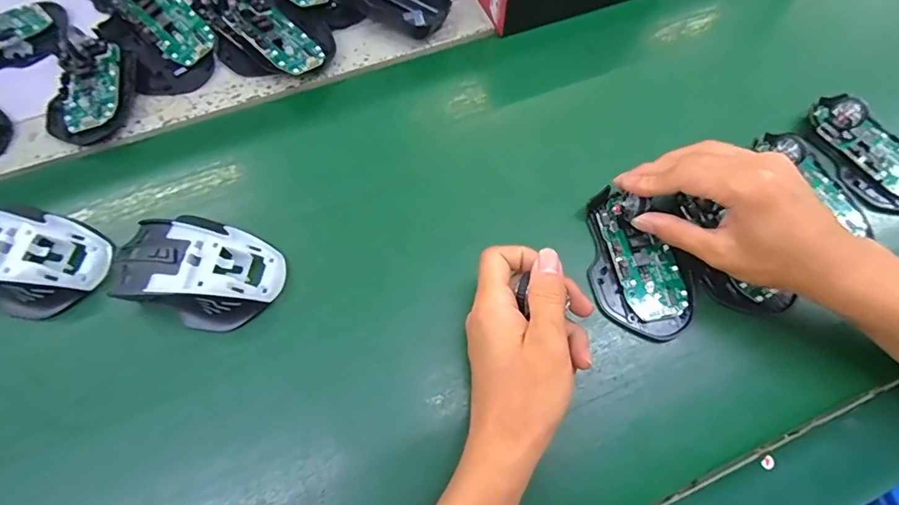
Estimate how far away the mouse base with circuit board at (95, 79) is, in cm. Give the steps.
Endpoints: (103, 39), (81, 145)
True size ≈ 9.2 cm
Size in the image = √((103 - 81)² + (145 - 39)²) = 108 px
Focal length ≈ 460 px
Distance from the camera = focal length · true size / size in the image = 460 · 9.2 / 108 = 39.2 cm
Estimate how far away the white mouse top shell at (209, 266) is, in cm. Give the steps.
Endpoints: (119, 249), (279, 295)
True size ≈ 11.6 cm
Size in the image = √((279 - 119)² + (295 - 249)²) = 166 px
Distance from the camera = focal length · true size / size in the image = 460 · 11.6 / 166 = 32.1 cm
